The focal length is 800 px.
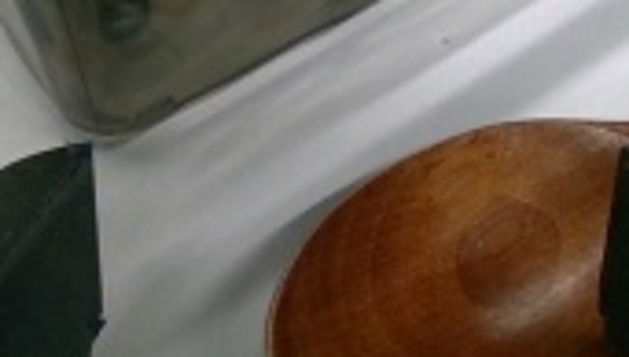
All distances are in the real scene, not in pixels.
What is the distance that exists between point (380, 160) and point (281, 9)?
0.028m

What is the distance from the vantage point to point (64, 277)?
82 millimetres

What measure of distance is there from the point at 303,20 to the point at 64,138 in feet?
0.140

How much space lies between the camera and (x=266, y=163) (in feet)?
0.410

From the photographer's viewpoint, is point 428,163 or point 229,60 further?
point 229,60

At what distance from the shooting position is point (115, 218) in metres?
0.120

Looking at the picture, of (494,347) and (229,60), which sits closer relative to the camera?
(494,347)

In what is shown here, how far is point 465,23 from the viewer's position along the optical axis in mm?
140

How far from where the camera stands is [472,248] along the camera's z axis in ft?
0.319

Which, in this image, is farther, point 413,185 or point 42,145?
point 42,145

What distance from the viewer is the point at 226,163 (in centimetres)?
12.5

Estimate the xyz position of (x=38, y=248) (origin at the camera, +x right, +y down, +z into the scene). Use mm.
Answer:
(-26, 7, 75)

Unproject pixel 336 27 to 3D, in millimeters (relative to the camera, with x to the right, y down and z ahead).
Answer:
(4, -26, 138)

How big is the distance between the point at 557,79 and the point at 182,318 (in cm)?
7.3

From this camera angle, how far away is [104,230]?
4.68 inches

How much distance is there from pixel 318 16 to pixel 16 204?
0.217ft

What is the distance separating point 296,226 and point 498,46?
0.049 meters

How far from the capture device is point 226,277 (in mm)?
117

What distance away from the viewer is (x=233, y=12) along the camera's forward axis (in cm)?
11.4

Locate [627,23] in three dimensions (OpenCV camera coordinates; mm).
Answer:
(55, -27, 142)

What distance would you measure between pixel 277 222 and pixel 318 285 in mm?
26
